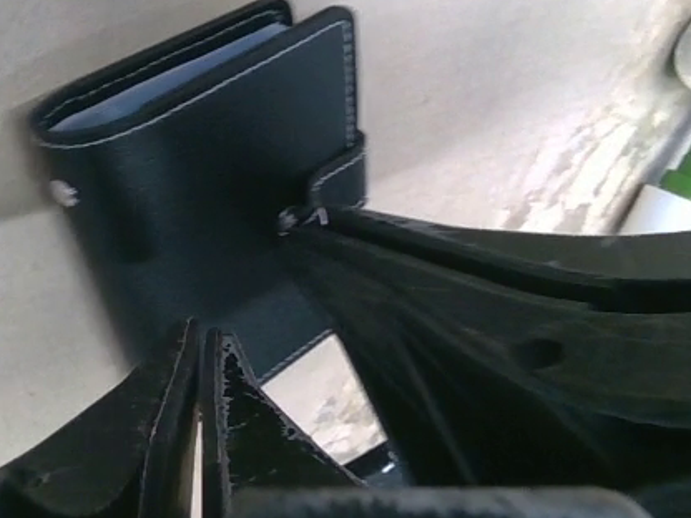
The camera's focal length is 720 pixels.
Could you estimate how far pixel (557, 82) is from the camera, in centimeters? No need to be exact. 27
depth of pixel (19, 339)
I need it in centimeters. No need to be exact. 17
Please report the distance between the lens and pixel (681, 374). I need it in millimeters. 105
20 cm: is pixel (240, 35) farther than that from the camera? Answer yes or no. No
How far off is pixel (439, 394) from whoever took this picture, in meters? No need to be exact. 0.16
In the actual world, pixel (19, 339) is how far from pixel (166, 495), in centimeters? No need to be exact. 10
